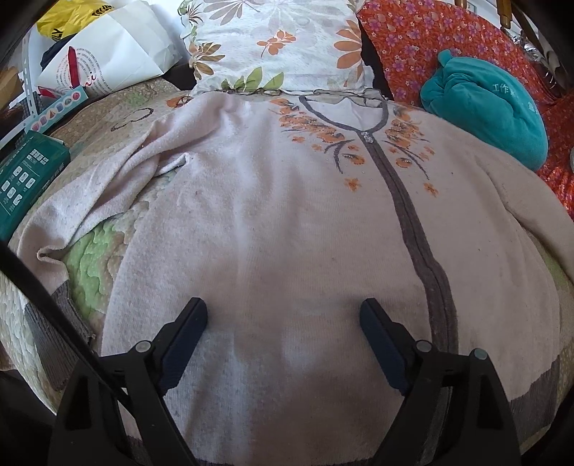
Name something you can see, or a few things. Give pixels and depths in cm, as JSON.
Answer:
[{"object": "cardigan", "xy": [287, 223], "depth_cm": 15.4}]

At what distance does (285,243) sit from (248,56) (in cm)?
43.6

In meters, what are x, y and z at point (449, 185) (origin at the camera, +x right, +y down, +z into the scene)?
(0.180, -0.060, 0.184)

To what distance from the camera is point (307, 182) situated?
187 millimetres

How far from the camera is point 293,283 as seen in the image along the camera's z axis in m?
0.128

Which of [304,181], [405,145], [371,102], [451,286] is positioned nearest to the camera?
[451,286]

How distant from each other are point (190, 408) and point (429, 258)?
0.173m

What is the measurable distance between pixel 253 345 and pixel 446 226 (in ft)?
0.561

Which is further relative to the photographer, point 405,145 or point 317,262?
point 405,145

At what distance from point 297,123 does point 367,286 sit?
25.1 cm

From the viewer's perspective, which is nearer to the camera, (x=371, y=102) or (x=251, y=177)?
(x=251, y=177)

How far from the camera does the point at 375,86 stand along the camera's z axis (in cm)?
42.4

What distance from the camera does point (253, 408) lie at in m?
0.082

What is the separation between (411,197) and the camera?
170mm

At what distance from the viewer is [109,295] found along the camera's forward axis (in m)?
0.114

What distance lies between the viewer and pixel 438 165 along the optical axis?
209 millimetres

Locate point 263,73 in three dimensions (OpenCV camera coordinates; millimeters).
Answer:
(-42, -342, 356)

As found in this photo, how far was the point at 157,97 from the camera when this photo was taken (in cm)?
46.3
